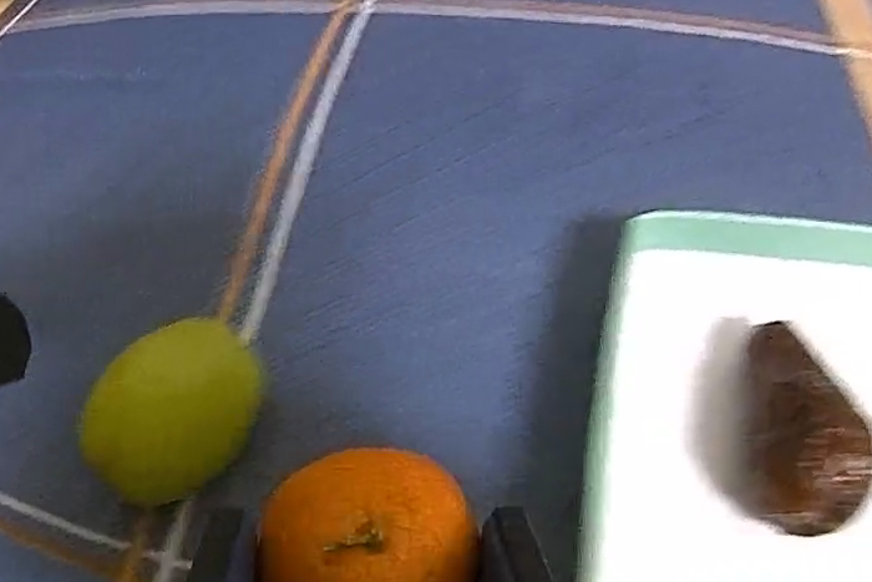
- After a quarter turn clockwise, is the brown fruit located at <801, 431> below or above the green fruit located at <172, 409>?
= below
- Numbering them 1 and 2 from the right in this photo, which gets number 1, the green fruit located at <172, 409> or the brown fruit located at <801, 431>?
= the brown fruit
